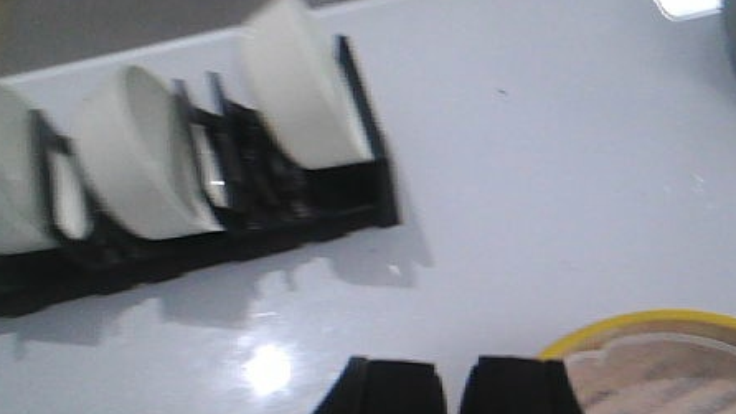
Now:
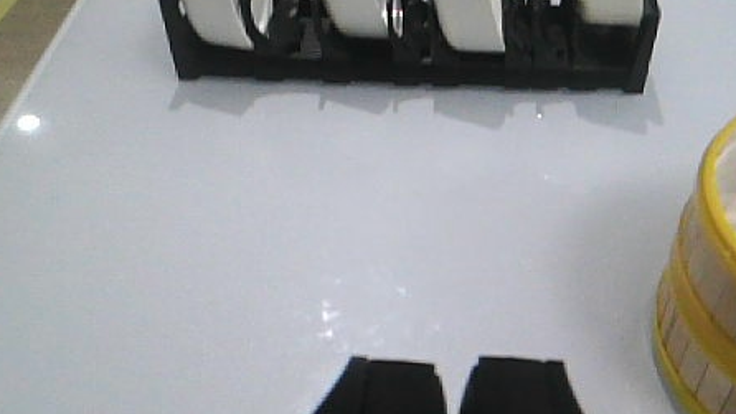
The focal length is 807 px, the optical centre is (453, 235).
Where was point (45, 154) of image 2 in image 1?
out of view
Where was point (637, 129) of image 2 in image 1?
[407, 281]
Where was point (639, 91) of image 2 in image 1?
[396, 222]
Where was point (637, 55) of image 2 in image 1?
[378, 189]
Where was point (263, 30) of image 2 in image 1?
out of view
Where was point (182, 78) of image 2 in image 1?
out of view
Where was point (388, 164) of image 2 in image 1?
out of view
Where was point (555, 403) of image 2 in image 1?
on the gripper
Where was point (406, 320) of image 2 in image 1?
out of view
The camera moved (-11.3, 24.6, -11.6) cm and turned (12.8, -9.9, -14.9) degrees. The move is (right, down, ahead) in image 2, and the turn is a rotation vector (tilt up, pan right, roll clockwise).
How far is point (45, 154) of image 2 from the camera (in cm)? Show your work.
Match in image 1: out of view, so can't triangulate
Depth by eye: about 62.2 cm
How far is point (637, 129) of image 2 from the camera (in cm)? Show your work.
Match in image 1: (407, 281)
Lens distortion: small
Without the rotation = (407, 281) rotated by (-12.8, 9.9, 14.9) degrees = (512, 471)
Shift in y = 471 - 129 = 342 px
Pixels from centre = 471 - 235 = 236 px
Depth = (focal length * move down - pixels from centre * move ahead) / shift = (807 * 24.6 - 236 * (-11.6)) / 342 = (19852.2 - (-2737.6)) / 342 = 22589.8 / 342 = 66.1 cm
